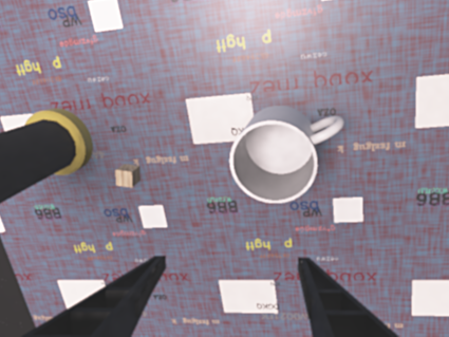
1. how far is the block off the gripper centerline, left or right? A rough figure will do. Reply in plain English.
My estimate is 162 millimeters left.
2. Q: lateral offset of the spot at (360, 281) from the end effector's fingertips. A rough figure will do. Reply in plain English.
Just about 149 millimeters right.
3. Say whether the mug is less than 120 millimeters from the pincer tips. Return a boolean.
False
